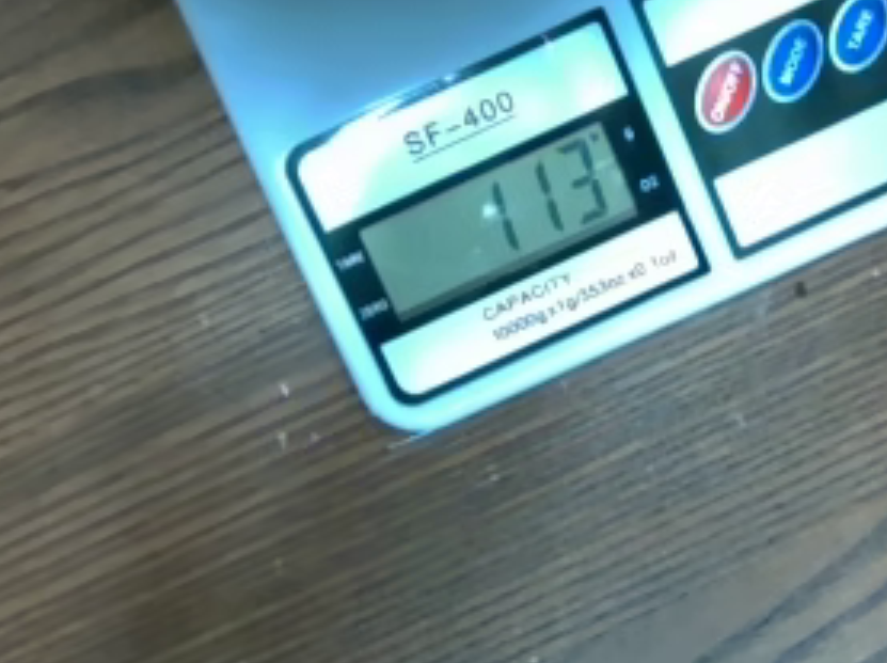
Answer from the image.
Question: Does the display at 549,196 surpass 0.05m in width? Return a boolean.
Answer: false

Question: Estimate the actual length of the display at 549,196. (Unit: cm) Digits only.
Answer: 5.2

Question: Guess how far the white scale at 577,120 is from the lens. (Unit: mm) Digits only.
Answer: 203

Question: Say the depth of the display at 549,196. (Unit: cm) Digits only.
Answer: 20.5

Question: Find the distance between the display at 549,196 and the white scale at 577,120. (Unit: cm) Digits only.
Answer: 1.6

